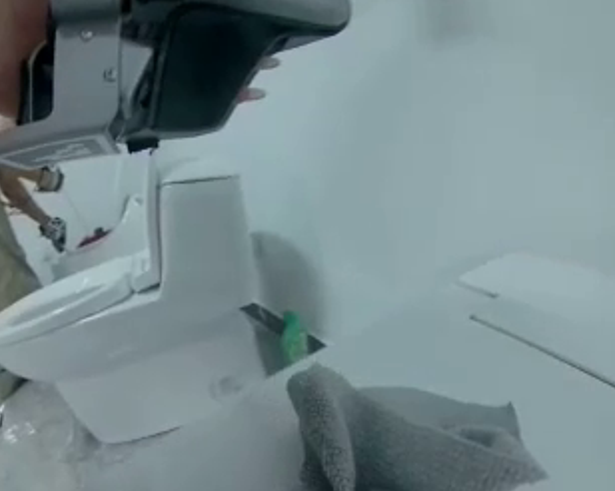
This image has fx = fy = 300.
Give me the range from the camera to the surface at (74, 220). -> 81.7 inches.
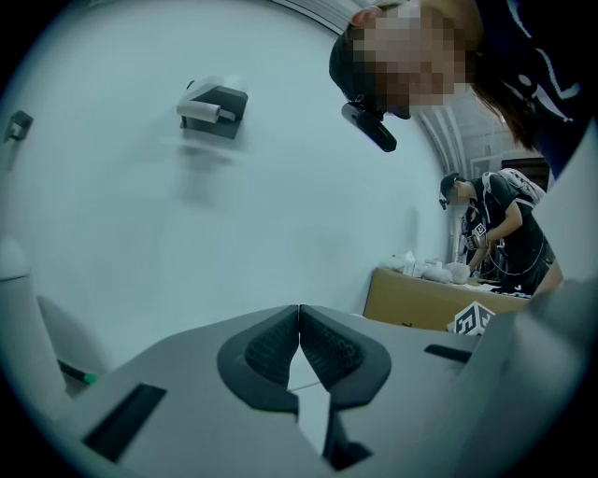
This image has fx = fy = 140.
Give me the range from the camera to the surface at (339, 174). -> 21.4 inches.
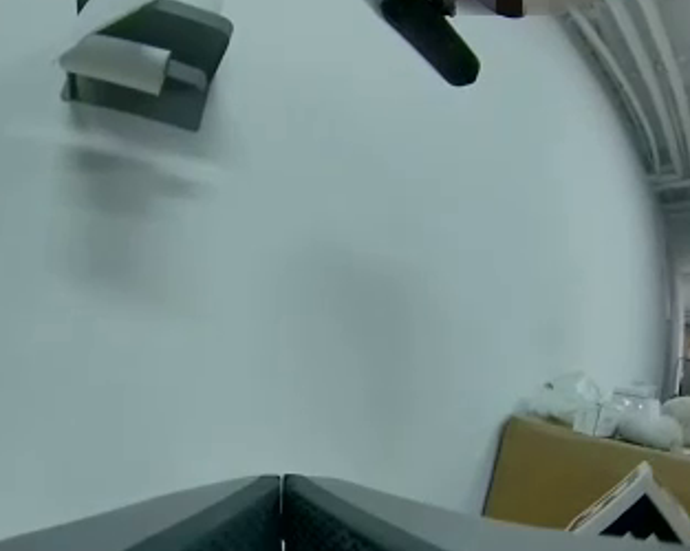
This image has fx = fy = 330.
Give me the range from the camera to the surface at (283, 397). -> 16.4 inches.
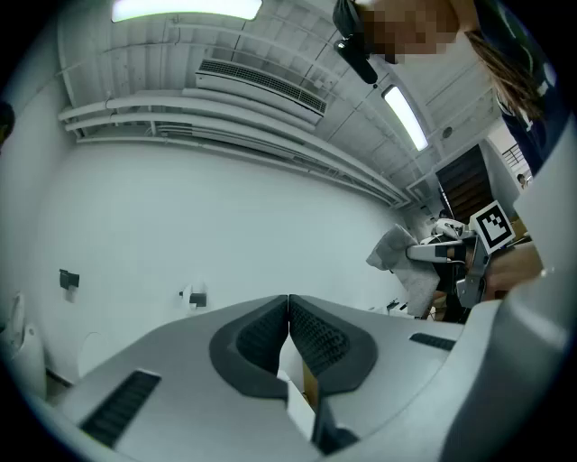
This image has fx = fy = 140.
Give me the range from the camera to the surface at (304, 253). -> 55.6 inches.
